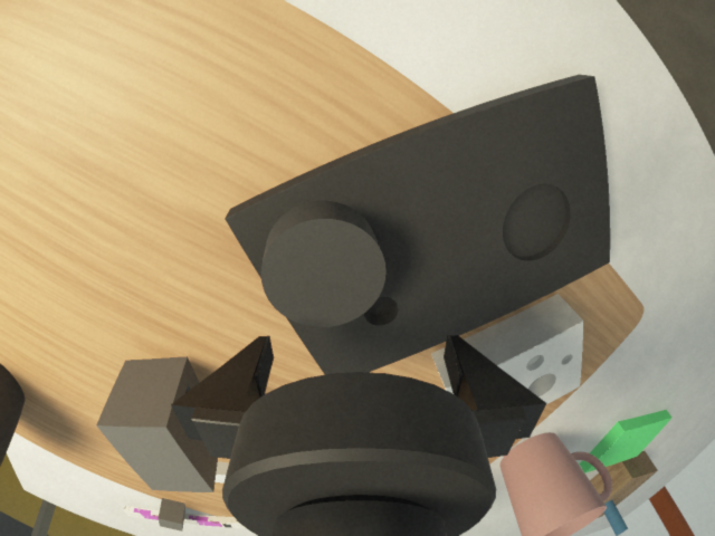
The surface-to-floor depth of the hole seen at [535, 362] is 0.5 cm.
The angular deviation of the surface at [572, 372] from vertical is 90 deg.
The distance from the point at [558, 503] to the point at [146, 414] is 33.2 cm.
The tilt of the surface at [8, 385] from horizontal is 80 deg.
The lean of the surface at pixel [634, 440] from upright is 90 deg.
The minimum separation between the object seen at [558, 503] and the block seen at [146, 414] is 27.4 cm.
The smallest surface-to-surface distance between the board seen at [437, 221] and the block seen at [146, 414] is 7.8 cm.
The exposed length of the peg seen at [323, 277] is 2.2 cm.
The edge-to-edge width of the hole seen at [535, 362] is 1.3 cm.
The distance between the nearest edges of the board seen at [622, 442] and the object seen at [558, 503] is 6.8 cm.
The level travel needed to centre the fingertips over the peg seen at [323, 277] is 2.6 cm.
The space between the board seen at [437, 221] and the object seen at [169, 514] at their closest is 26.6 cm.
